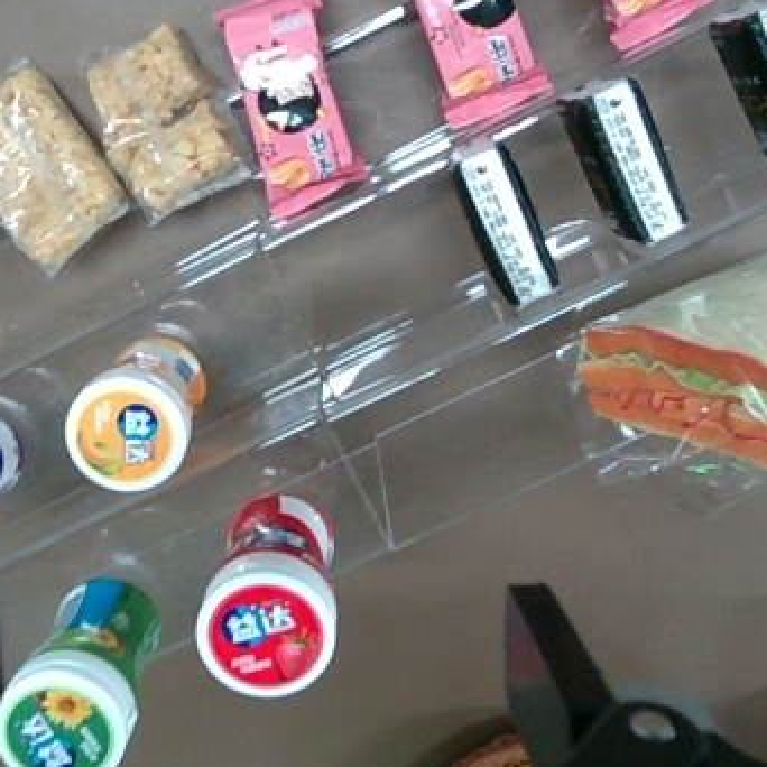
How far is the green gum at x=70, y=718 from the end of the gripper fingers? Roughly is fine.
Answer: 24 cm
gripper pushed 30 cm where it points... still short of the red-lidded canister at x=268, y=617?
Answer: no
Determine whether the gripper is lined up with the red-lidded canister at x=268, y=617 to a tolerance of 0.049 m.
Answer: no
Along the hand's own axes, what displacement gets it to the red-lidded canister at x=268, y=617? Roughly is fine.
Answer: left by 1 cm, down by 9 cm, forward by 17 cm
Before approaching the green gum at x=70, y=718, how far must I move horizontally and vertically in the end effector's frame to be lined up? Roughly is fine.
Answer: left by 9 cm, down by 14 cm
